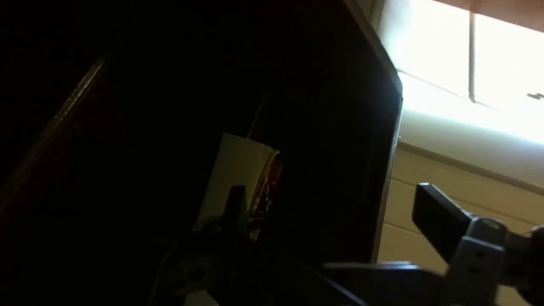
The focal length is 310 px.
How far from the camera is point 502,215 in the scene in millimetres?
559

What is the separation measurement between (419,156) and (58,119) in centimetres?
56.4

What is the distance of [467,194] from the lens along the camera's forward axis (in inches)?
22.38

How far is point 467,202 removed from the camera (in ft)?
1.851

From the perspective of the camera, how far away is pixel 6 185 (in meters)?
0.222

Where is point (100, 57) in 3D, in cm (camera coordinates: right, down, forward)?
(-14.7, -8.3, 26.5)

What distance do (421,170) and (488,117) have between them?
7.16 inches

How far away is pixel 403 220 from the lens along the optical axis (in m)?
0.538

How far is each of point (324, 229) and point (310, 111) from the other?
108 mm

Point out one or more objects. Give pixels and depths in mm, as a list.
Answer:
- book (233,170): 190 mm

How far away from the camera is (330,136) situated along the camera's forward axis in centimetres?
27.6

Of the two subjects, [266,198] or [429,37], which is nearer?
[266,198]

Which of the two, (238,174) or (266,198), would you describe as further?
(266,198)

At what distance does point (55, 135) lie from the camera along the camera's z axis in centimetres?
24.1

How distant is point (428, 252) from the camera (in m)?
0.519

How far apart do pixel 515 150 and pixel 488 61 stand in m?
0.189

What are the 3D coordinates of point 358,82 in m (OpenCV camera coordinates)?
(0.072, -0.061, 0.264)

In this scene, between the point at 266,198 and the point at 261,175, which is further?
the point at 266,198
